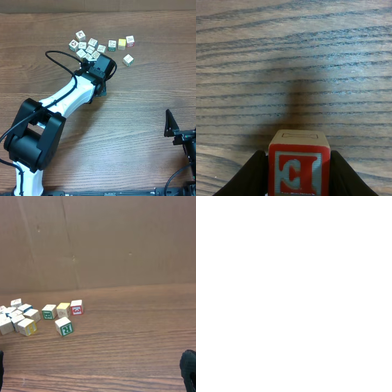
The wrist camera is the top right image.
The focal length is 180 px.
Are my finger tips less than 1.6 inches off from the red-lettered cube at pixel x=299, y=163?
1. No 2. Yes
2.
